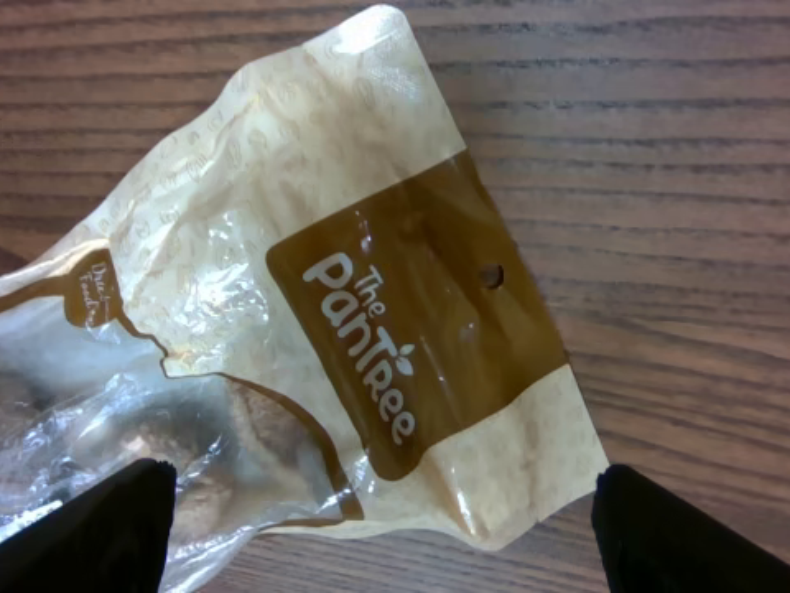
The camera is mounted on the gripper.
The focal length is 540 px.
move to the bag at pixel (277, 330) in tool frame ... Left: 2.6 cm / up: 1.0 cm / forward: 4.1 cm.
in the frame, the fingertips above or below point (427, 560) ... Above.
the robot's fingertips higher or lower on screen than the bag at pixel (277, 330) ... Lower.
